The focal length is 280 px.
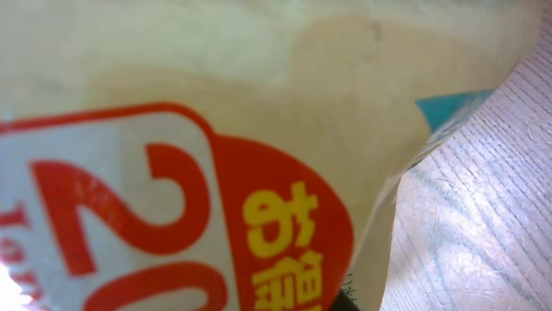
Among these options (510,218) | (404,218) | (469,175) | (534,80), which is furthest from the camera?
(404,218)

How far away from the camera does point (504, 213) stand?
214 mm

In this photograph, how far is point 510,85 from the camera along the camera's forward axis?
0.656 feet

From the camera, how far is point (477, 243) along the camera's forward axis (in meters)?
0.23

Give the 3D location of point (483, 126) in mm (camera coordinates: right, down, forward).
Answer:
(166, -22, 219)

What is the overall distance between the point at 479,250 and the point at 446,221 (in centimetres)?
3.3

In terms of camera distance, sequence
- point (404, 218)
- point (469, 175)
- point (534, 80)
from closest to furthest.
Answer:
point (534, 80)
point (469, 175)
point (404, 218)

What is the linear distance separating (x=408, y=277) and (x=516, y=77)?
21.8 cm

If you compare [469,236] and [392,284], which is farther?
[392,284]

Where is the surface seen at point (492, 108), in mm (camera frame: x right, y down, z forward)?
(167, -35, 212)

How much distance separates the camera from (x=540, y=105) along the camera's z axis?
0.19 meters

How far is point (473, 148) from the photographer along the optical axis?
0.23m

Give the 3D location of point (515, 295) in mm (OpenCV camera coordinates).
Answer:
(186, 108, 214)

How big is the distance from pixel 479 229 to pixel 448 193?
3.7cm

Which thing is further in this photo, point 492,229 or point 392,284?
point 392,284

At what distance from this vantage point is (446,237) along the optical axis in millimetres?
258

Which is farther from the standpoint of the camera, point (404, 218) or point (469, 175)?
point (404, 218)

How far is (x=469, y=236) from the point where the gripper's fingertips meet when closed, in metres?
0.23

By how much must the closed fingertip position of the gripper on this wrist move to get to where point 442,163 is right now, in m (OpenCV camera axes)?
(0.154, -0.026, 0.157)

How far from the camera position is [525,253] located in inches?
8.04

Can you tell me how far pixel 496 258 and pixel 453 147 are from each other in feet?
0.31

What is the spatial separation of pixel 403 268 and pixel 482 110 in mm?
185

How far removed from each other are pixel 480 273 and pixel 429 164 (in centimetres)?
9.9

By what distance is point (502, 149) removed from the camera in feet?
0.69

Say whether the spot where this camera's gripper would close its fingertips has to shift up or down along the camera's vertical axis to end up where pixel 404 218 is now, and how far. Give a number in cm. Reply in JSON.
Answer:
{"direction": "down", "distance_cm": 3.4}

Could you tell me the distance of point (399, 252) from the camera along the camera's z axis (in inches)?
12.19
